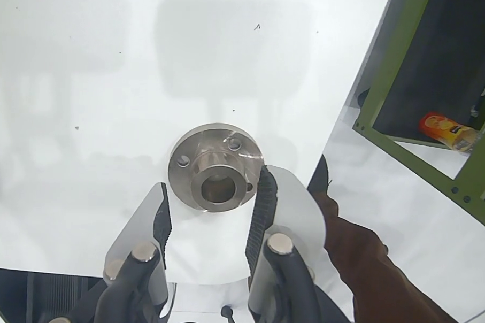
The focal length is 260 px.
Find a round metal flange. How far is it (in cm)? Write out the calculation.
Position in the image: (216, 162)
Edge pixels: (202, 210), (227, 125)
Apparent size = √((227 - 202)² + (210 - 125)²) = 89 px
Real size ≈ 4.8 cm
Depth = focal length × real size / apparent size = 260 × 4.8 / 89 = 14.0 cm
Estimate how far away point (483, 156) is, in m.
0.368
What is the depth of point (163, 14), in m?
0.112
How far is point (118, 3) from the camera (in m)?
0.109
